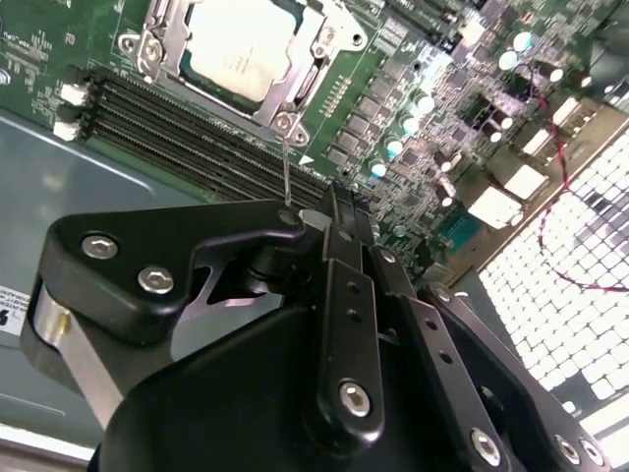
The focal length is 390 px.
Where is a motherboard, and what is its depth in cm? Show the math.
Position in the image: (403, 100)
Endpoints: (65, 140), (569, 140)
Size in the image = 569 - 65 = 504 px
Physical size: about 25.1 cm
Depth = focal length * physical size / size in the image = 390 * 25.1 / 504 = 19.4 cm
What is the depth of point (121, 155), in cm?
21.5
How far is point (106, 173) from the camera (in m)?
0.210
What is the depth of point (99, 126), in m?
0.203
